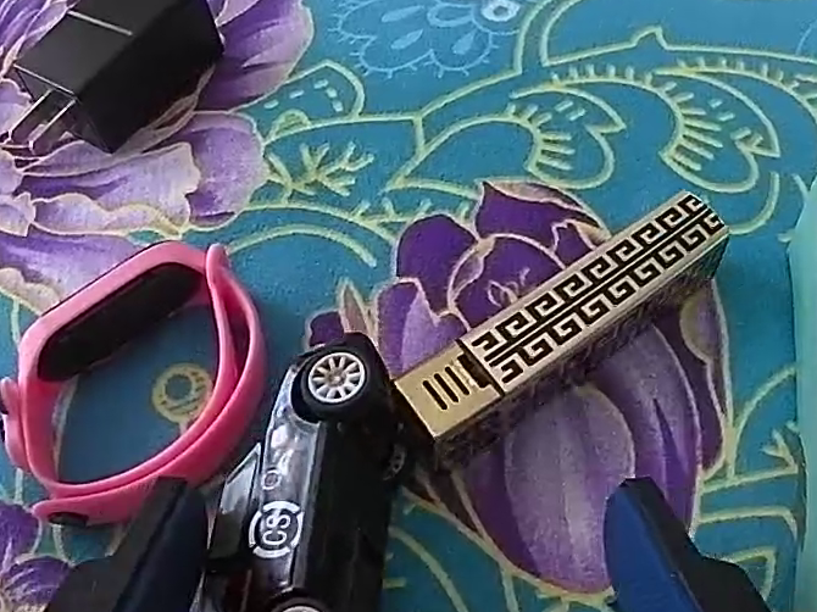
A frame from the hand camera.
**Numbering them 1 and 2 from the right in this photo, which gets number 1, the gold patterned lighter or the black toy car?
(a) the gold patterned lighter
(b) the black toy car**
(a)

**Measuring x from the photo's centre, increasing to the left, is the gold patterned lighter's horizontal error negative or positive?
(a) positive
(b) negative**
(b)

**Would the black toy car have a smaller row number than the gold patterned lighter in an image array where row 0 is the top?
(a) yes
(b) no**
(b)

